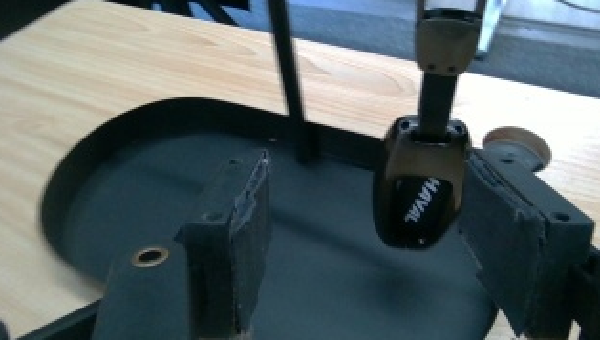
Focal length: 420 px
A string stretched from point (207, 241) to point (411, 165) would measure twelve centimetres.
In camera coordinates, point (302, 277) has a depth of twenty-five centimetres.
distance from point (325, 83) to point (302, 277) is roughly nineteen centimetres
Relative to the camera, point (10, 180) sits at a depth of thirty-four centimetres.
The camera sees point (207, 241) at a depth of seven centimetres.
The camera sees point (411, 165) at a depth of seventeen centimetres.
Of point (325, 83) and point (37, 285), the lower depth value goes to point (37, 285).
The distance between the lens and point (134, 157) is thirty-four centimetres.
